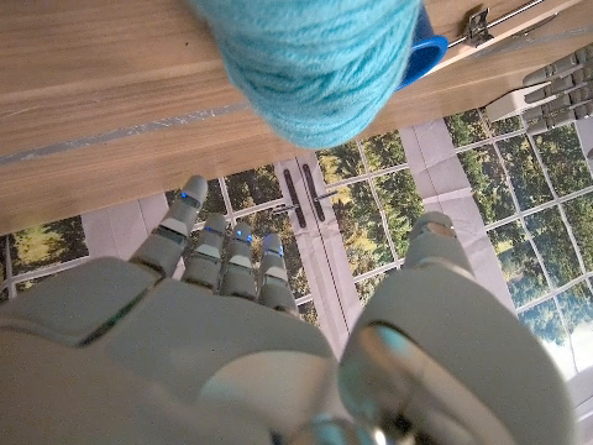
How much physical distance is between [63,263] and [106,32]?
18.13 inches

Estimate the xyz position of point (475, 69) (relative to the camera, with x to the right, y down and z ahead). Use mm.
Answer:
(298, -236, 491)

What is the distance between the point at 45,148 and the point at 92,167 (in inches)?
2.74

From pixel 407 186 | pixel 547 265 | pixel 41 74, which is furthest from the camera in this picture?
pixel 547 265

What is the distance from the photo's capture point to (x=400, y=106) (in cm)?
53.9

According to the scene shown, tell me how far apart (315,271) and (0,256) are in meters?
0.580

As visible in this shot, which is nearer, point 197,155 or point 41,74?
point 41,74

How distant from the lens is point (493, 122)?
805 millimetres

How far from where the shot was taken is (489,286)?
706 millimetres

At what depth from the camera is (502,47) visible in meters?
0.443

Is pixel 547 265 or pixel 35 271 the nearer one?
pixel 35 271

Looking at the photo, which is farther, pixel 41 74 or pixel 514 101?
pixel 514 101

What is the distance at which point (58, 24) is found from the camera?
15.9 cm

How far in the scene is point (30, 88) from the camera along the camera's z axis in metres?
0.192

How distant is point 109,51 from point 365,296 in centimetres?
57.5

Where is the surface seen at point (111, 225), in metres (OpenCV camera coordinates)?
(-0.354, 0.006, 0.504)

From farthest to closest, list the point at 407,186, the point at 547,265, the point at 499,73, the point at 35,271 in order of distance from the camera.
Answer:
1. the point at 547,265
2. the point at 407,186
3. the point at 499,73
4. the point at 35,271

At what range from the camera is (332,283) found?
599 millimetres

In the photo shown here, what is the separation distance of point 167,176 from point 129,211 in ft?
0.440

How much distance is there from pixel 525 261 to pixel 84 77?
94.7cm

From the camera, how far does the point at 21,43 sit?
0.528 ft

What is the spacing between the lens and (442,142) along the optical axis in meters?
0.744

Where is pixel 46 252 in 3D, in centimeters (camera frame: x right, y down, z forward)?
(-45.4, 5.1, 46.7)
